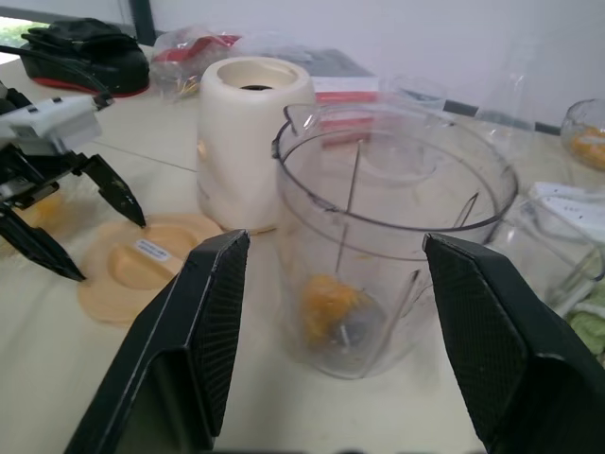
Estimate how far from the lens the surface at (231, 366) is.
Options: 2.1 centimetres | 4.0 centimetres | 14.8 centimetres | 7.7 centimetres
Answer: 7.7 centimetres
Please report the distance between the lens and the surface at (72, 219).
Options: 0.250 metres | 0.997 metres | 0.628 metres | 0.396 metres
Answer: 0.396 metres
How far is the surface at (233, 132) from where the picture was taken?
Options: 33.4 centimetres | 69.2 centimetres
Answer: 33.4 centimetres
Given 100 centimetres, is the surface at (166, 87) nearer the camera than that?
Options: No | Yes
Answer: Yes
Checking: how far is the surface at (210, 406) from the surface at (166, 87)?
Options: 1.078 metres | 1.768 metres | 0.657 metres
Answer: 0.657 metres
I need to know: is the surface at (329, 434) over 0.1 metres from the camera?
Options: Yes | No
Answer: Yes
